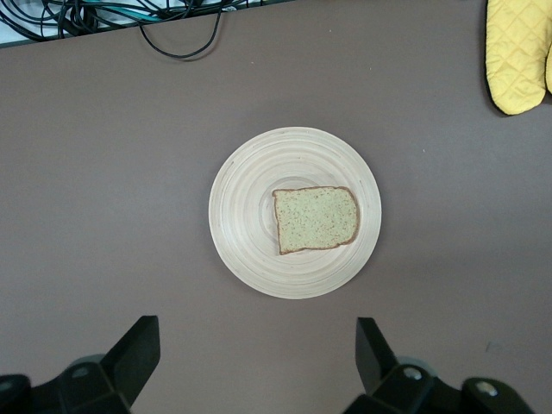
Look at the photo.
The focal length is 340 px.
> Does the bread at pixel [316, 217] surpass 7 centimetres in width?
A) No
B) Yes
B) Yes
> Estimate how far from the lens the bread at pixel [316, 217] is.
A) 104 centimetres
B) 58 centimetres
B) 58 centimetres
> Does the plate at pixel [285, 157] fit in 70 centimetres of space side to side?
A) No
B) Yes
B) Yes
